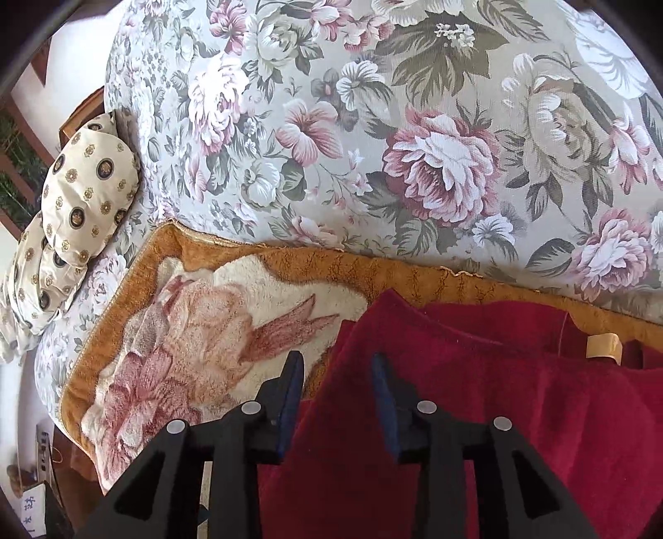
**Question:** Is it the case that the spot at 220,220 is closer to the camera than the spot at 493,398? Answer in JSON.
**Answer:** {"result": false}

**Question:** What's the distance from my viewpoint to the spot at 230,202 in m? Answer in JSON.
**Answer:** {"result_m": 0.282}

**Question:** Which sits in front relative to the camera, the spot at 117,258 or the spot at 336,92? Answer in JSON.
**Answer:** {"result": "spot at 336,92"}

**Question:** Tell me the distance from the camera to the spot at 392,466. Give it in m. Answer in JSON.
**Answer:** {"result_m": 0.107}

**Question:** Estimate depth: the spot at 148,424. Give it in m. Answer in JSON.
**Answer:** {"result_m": 0.199}

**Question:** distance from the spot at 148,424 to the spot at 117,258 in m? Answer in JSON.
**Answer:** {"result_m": 0.322}

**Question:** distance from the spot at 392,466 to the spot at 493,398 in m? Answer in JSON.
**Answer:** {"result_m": 0.068}

